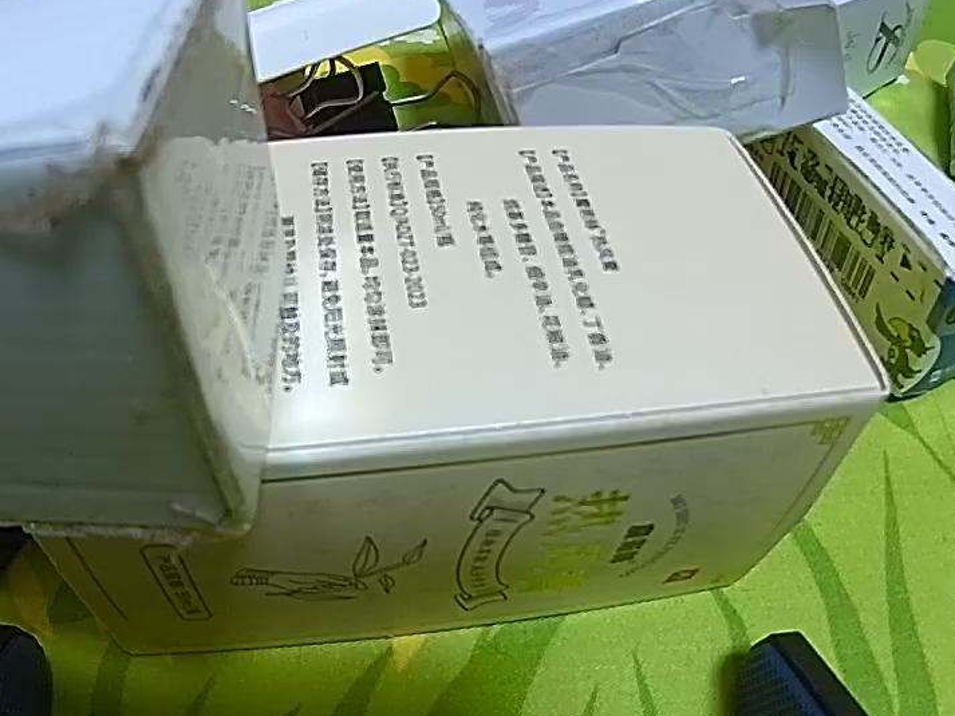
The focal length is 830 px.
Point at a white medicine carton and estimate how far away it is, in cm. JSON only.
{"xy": [575, 367], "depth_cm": 8.2}
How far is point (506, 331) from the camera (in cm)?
8.5
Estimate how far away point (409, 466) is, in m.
0.079
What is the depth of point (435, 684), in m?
0.112
